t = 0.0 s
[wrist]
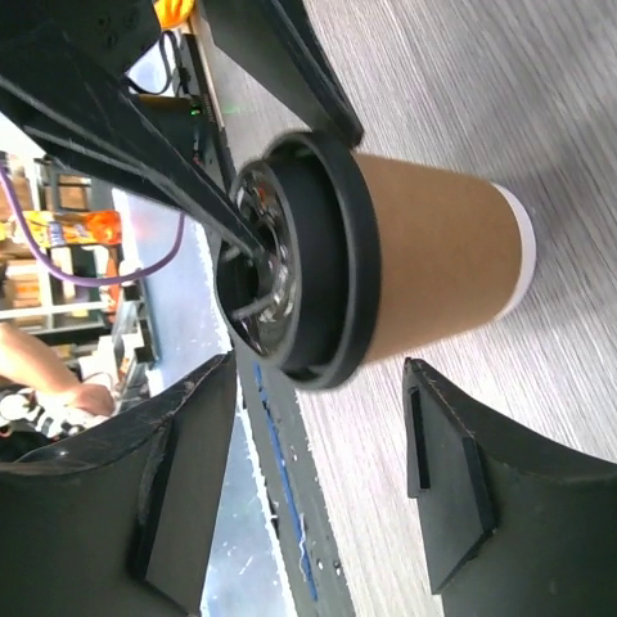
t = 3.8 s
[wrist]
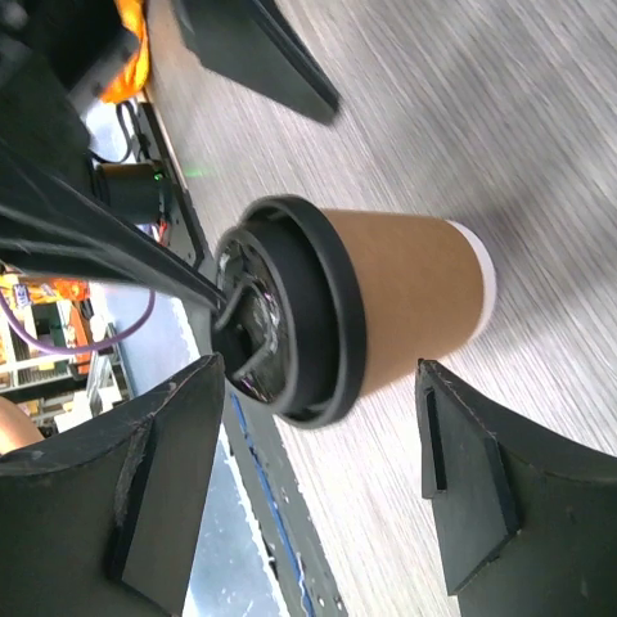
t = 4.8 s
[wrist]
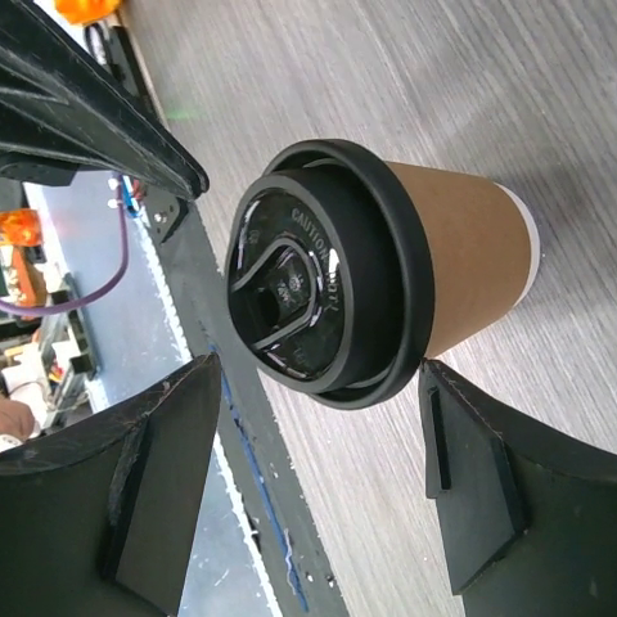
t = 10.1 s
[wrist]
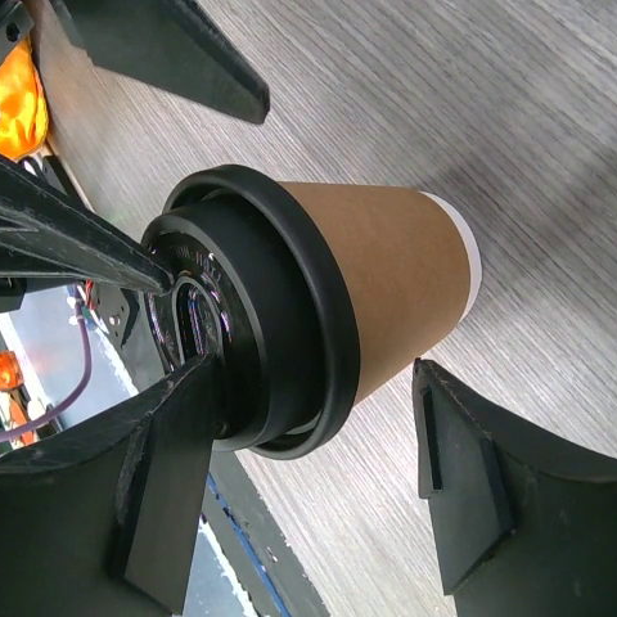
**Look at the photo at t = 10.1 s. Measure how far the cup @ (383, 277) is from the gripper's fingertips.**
approximately 1.3 inches

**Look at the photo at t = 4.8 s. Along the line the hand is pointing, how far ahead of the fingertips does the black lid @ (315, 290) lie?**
approximately 0.6 inches

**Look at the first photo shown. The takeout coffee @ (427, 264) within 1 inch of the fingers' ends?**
no

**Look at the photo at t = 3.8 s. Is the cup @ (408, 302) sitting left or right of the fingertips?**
right

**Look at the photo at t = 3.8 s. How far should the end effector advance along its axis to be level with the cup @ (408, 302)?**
approximately 1.3 inches

